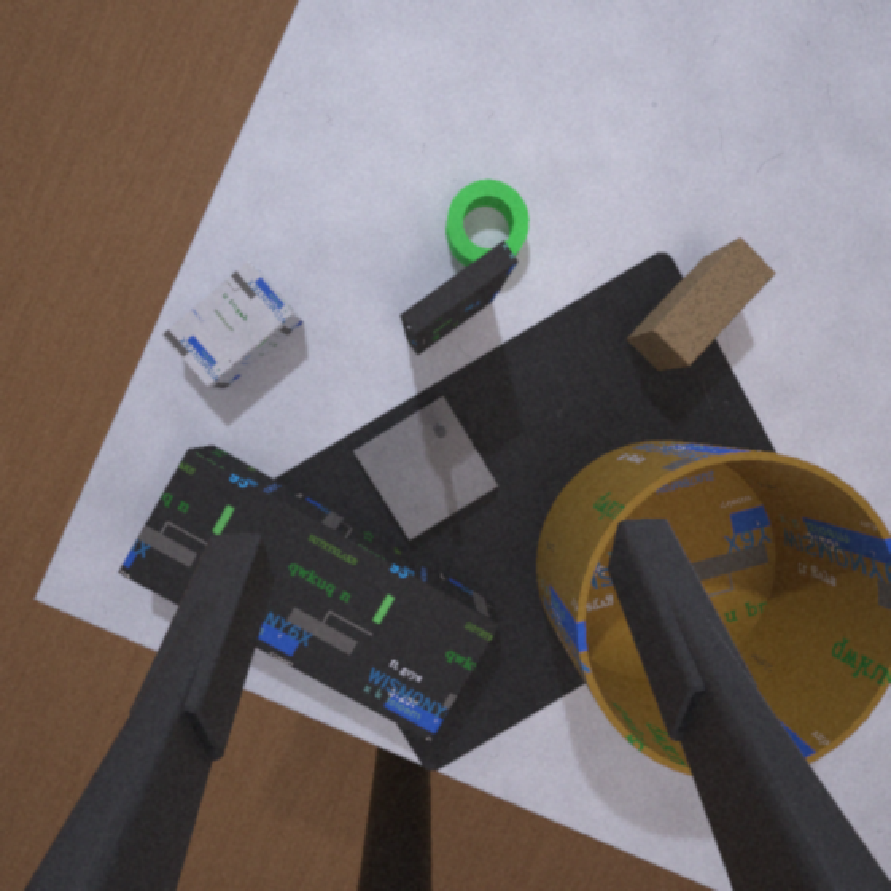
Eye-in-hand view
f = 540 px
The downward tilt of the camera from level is 86 degrees.
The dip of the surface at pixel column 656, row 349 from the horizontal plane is 90 degrees.
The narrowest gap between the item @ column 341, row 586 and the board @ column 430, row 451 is 1.1cm.
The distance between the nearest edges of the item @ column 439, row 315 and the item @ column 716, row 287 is 9.3cm.
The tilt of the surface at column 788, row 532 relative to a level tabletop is 90 degrees.
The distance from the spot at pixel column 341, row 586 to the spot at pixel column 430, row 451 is 10.1cm.
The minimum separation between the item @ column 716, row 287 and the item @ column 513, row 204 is 9.2cm.
